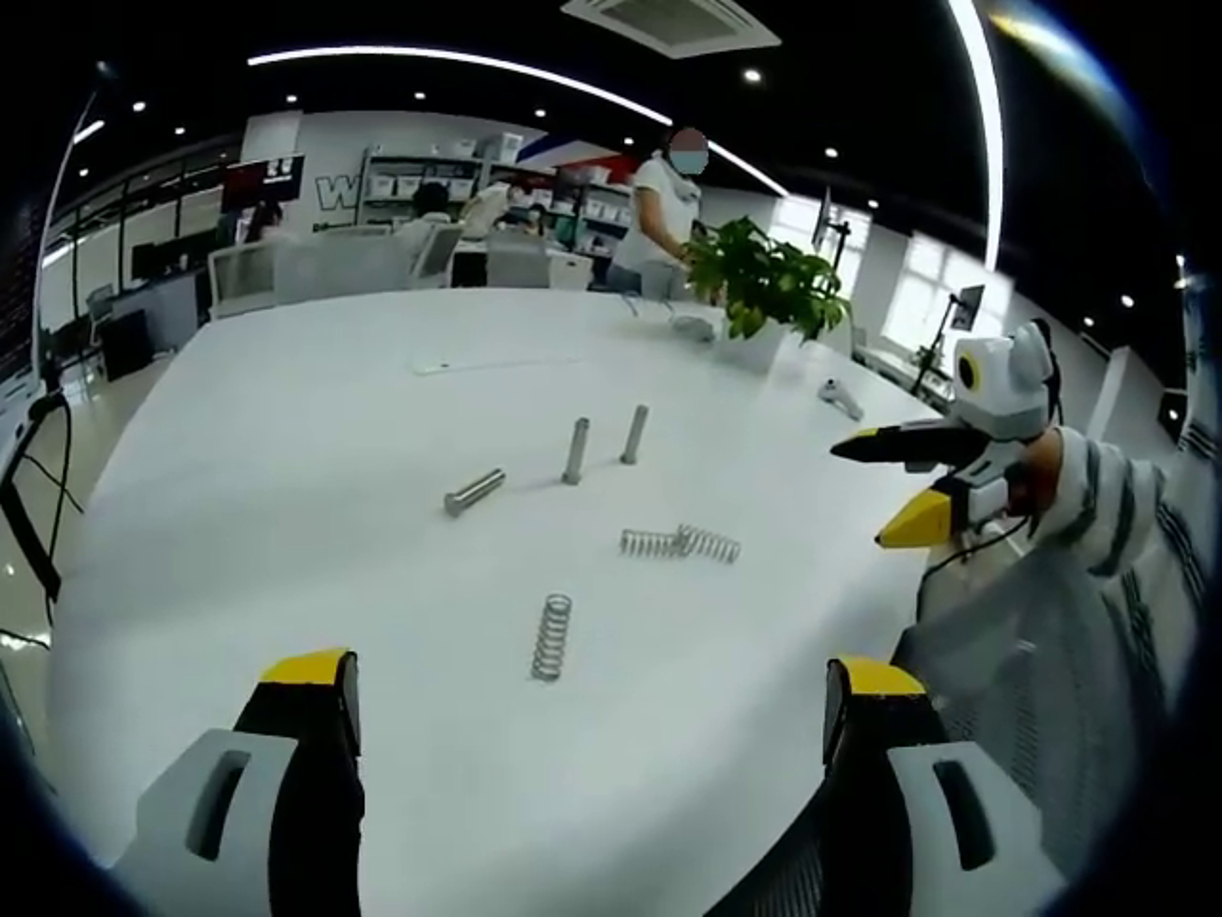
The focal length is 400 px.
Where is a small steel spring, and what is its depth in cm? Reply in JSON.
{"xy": [634, 543], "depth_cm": 30.1}
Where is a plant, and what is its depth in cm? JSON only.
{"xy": [766, 277], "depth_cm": 71.5}
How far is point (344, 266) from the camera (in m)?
0.901
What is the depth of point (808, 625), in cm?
25.8
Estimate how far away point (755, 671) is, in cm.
22.0
